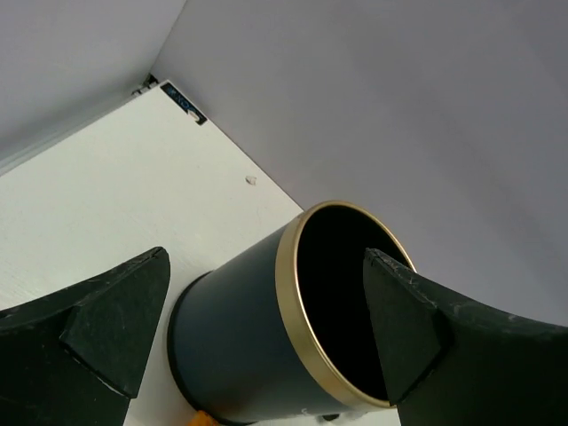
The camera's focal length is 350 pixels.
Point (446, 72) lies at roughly 54.7 centimetres from the camera.
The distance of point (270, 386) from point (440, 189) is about 49.7 centimetres.
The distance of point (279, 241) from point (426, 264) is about 54.3 centimetres.
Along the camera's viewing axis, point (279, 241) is 36.7 centimetres out.
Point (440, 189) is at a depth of 66.8 centimetres.
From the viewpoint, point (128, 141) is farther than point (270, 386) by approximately 22.3 centimetres.
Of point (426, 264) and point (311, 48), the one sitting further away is point (426, 264).
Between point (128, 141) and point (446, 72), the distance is 53.6 centimetres.
